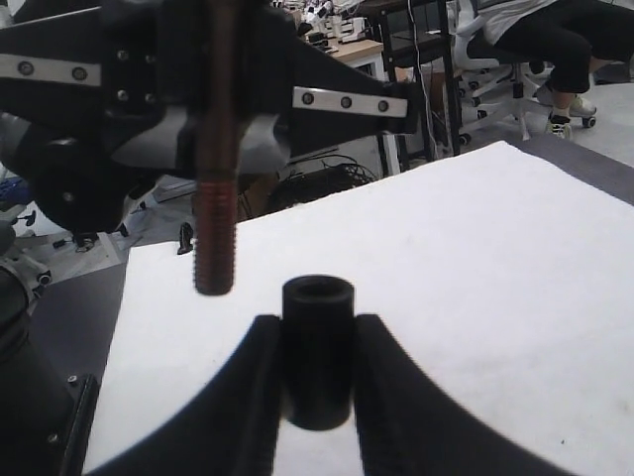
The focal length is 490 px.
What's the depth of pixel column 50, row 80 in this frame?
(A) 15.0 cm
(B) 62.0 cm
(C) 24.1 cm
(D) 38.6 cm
A
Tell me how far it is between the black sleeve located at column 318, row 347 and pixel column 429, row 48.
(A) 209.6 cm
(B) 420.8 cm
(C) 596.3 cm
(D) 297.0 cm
A
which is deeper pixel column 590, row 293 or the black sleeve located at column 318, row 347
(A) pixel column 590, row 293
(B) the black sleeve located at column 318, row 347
A
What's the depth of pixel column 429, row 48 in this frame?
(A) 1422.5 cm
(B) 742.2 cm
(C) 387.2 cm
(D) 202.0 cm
D
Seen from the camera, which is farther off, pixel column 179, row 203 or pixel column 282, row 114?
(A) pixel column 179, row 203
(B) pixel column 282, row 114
A
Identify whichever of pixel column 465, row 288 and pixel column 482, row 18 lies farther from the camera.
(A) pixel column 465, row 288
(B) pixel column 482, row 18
B
